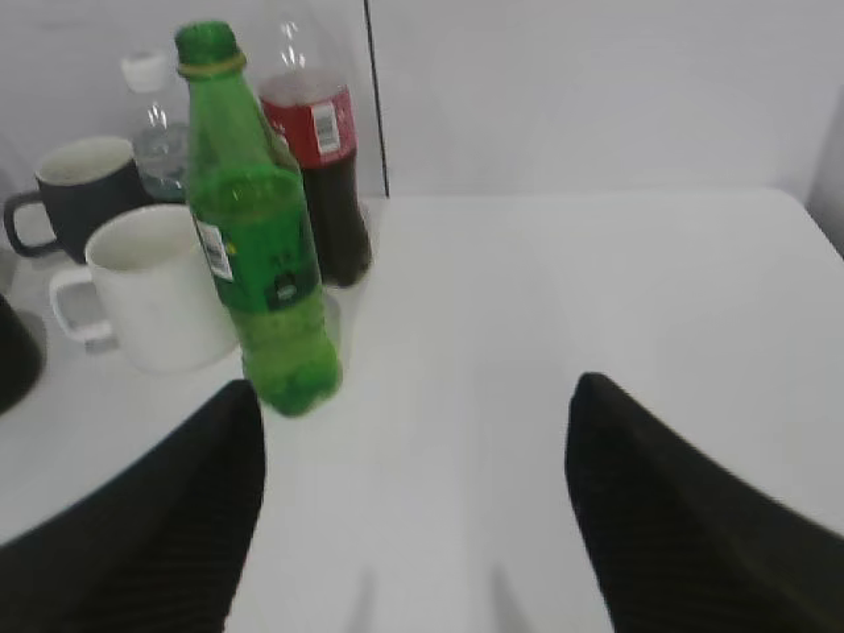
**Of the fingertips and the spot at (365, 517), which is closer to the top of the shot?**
the fingertips

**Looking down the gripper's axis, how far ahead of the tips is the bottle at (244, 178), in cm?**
18.8

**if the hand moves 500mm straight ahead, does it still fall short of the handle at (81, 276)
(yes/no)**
no

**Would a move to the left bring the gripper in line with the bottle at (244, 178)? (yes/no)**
yes

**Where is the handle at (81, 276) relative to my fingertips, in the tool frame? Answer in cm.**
20.3 to the left; 8.4 down; 27.6 forward

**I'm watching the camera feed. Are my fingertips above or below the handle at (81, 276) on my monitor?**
below

